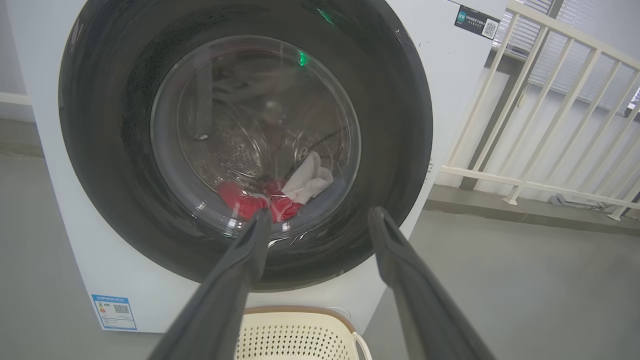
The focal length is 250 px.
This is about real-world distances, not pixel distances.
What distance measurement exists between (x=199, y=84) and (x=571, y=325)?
132.8 cm

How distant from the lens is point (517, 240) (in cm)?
129.3

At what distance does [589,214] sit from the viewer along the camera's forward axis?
5.305 ft

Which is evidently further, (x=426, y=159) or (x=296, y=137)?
(x=296, y=137)

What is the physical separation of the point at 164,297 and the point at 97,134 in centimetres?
33.5

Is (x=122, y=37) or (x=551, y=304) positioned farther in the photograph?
(x=551, y=304)

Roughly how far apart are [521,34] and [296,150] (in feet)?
4.614

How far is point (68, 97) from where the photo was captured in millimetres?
253

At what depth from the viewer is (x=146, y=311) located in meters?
0.483

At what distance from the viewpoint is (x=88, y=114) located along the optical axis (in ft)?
0.921

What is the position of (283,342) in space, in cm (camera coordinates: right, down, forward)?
(-8.5, 33.6, 53.9)

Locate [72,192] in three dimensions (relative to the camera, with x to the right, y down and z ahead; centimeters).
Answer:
(-37.5, -0.1, 34.7)

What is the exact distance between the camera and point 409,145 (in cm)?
33.5

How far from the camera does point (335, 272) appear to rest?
42.6cm

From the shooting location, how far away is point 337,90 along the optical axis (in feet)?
1.123

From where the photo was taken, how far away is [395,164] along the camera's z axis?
1.153ft

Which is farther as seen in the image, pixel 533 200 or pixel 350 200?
pixel 533 200

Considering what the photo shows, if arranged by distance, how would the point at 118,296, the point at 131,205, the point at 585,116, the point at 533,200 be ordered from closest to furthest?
the point at 131,205 → the point at 118,296 → the point at 585,116 → the point at 533,200

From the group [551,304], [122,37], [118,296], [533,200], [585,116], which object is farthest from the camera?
[533,200]

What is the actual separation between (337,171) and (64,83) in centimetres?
37.6

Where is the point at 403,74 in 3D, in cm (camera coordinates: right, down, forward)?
(10.0, -14.4, 29.0)

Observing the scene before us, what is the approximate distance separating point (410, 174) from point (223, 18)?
1.007ft

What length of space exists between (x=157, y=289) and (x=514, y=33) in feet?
5.706
